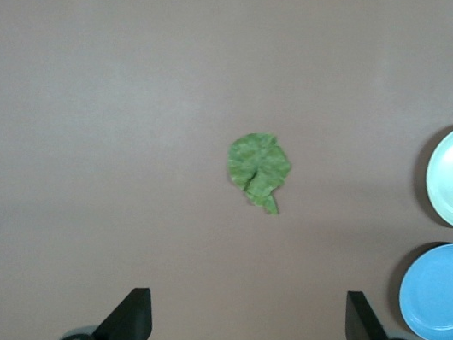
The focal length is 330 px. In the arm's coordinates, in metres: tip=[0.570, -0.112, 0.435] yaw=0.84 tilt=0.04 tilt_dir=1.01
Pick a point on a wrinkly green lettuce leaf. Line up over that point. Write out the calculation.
Wrinkly green lettuce leaf: at (259, 166)
Where the gripper would land: (255, 197)
Gap right in the picture: about 0.009 m
Gap up in the picture: about 0.056 m
Picture right, in the arm's axes = (cos(yaw), sin(yaw)) = (cos(0.84), sin(0.84)) = (0.667, 0.745)
Picture up, in the arm's axes = (-sin(yaw), cos(yaw)) = (-0.745, 0.667)
Move = gap right * picture right + gap up * picture up = 0.009 * (0.667, 0.745) + 0.056 * (-0.745, 0.667) = (-0.036, 0.044) m
New position = tip + move = (0.570, -0.112) + (-0.036, 0.044) = (0.534, -0.068) m
Length of the move = sqrt((-0.036)^2 + 0.044^2) = 0.057 m
Lined up before the move (within 0.02 m)? 0.057 >= 0.02, so no
